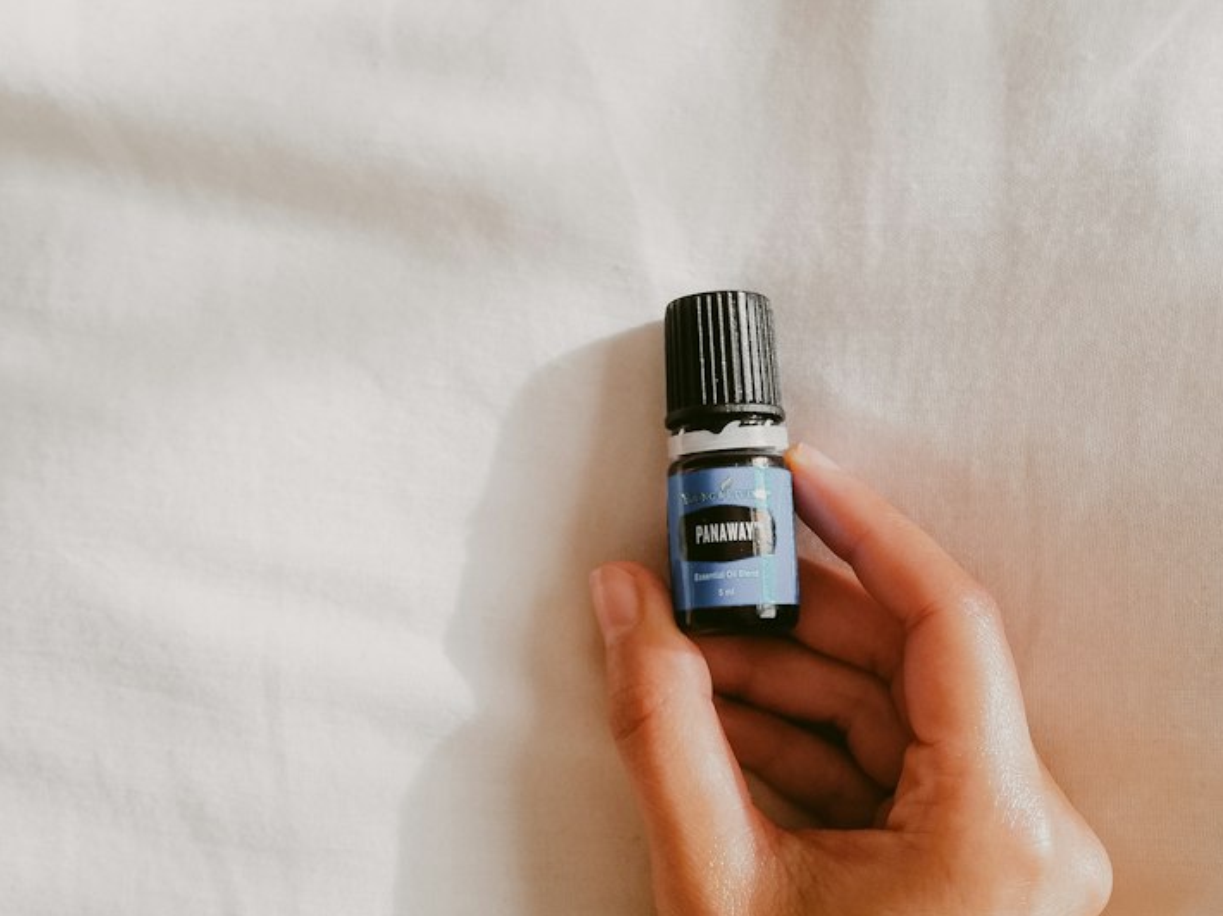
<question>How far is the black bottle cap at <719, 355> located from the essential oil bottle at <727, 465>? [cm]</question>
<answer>1.9 centimeters.</answer>
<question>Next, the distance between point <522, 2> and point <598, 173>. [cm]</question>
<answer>3.3 centimeters.</answer>
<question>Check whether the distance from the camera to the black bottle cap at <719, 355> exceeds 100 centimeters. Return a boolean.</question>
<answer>False</answer>
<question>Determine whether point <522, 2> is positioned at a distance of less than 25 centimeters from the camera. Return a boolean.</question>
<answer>False</answer>
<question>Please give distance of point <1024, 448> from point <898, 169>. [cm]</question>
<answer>5.4 centimeters.</answer>
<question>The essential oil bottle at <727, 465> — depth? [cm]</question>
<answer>40.6 centimeters.</answer>
